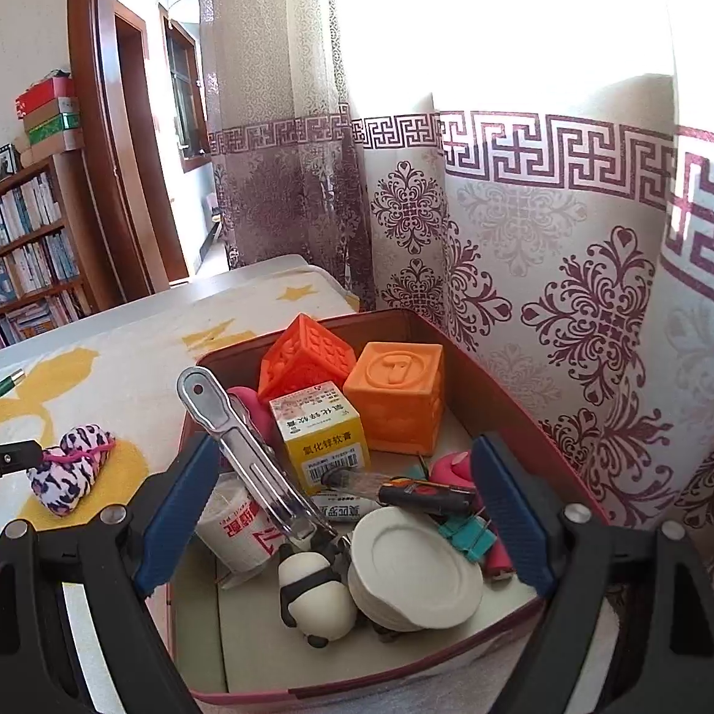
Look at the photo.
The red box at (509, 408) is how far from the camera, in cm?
18.6 centimetres

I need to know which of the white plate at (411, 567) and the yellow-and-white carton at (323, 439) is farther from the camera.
The yellow-and-white carton

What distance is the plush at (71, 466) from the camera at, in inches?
8.6 inches

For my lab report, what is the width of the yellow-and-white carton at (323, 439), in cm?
4.4 centimetres

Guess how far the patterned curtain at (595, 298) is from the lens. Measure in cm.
22.9 centimetres

